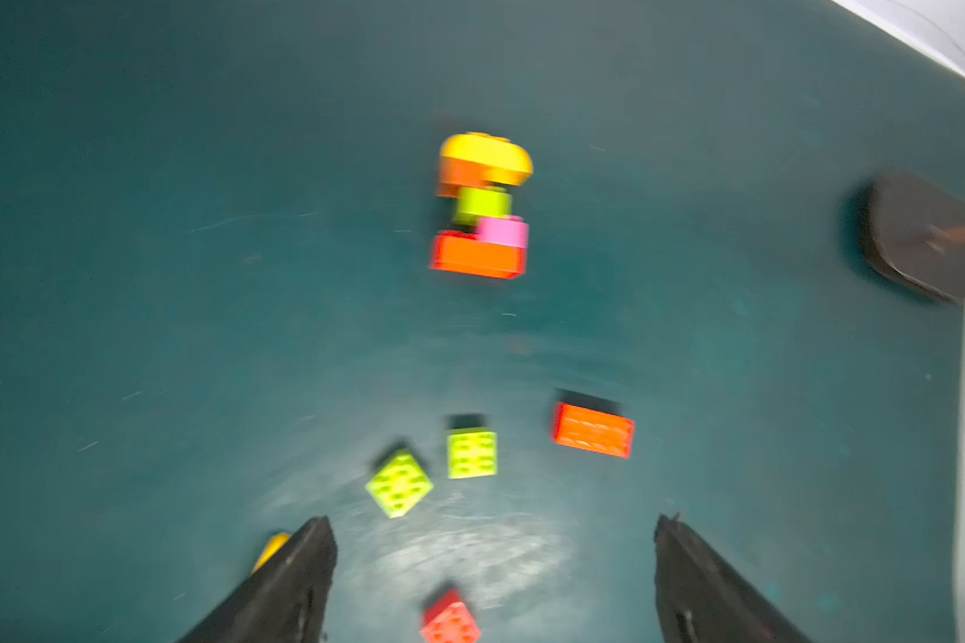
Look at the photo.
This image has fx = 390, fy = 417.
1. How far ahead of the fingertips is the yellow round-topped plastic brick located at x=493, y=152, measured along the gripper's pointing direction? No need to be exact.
10 in or so.
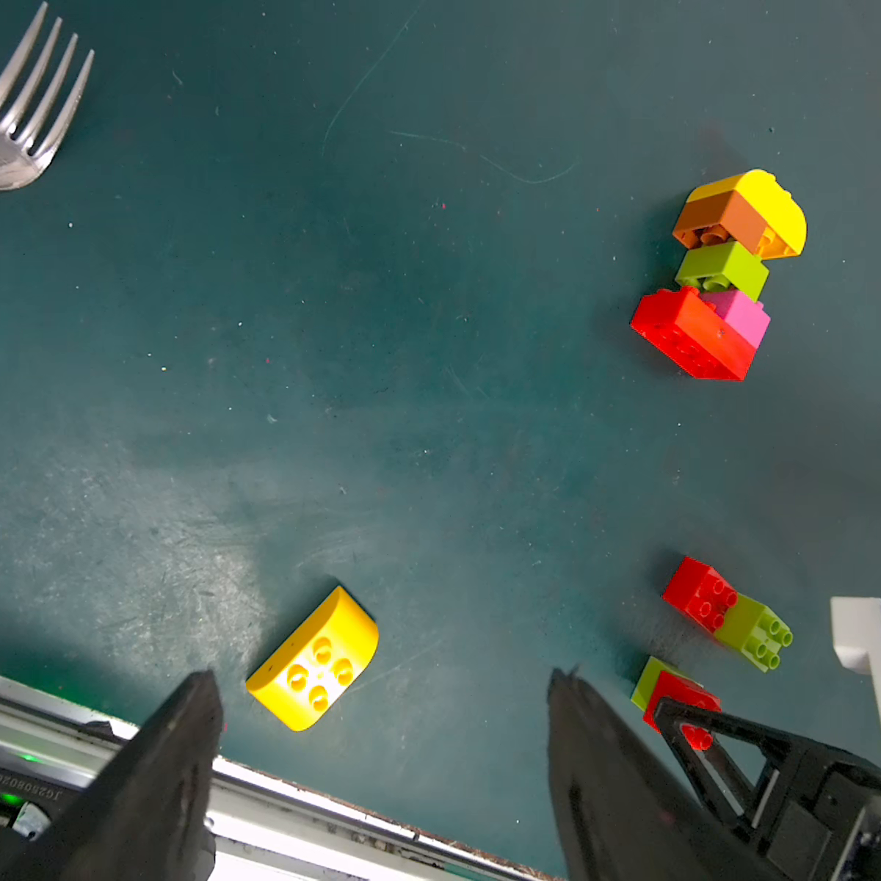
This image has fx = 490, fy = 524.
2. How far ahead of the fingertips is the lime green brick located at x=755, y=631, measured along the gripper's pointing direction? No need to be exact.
6 in or so.
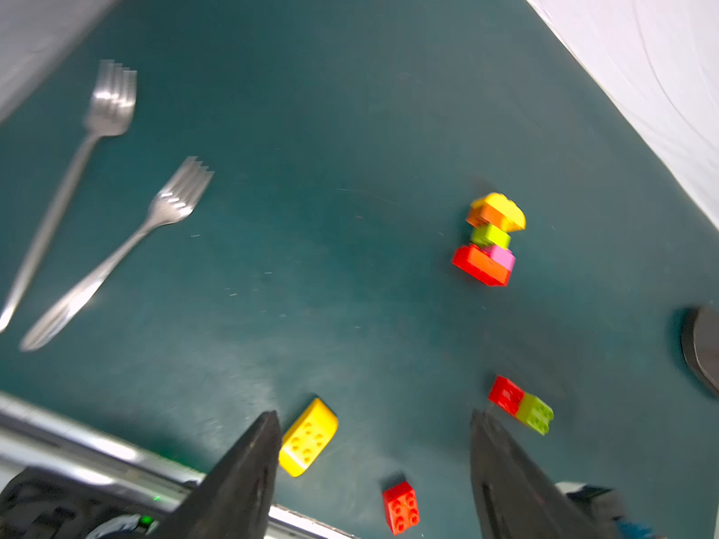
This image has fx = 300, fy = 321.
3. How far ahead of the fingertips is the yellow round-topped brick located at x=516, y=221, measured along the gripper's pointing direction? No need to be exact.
11 in or so.
